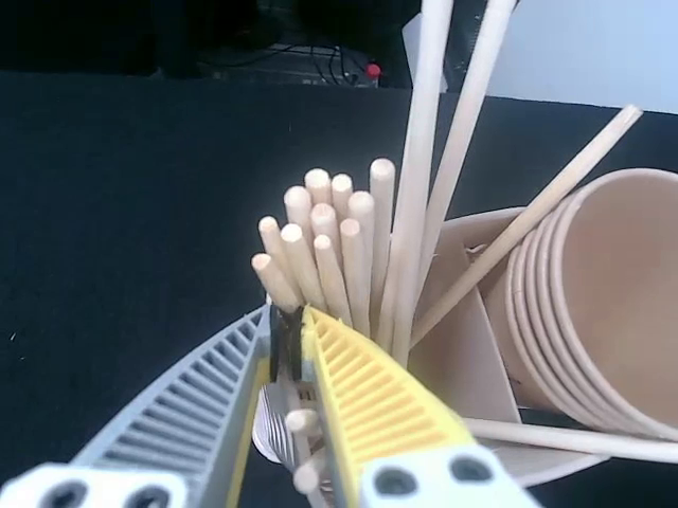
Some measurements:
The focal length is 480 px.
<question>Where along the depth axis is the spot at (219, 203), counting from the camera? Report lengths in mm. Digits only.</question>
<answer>341</answer>
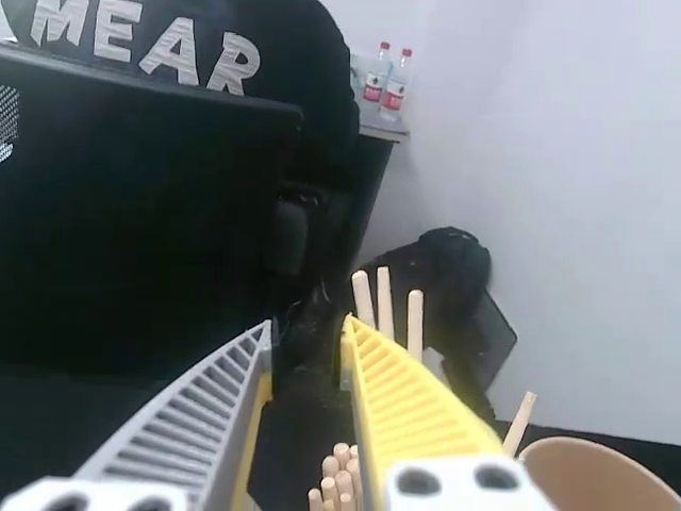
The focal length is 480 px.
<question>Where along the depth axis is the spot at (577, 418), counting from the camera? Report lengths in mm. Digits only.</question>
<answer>840</answer>
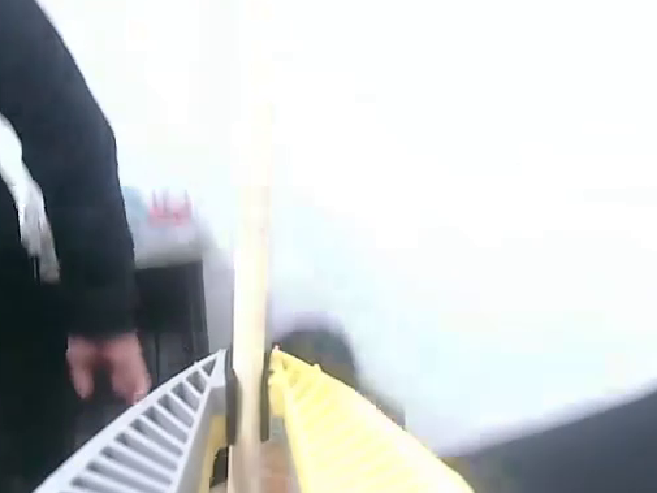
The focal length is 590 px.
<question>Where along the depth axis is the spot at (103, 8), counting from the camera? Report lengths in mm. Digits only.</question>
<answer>1568</answer>
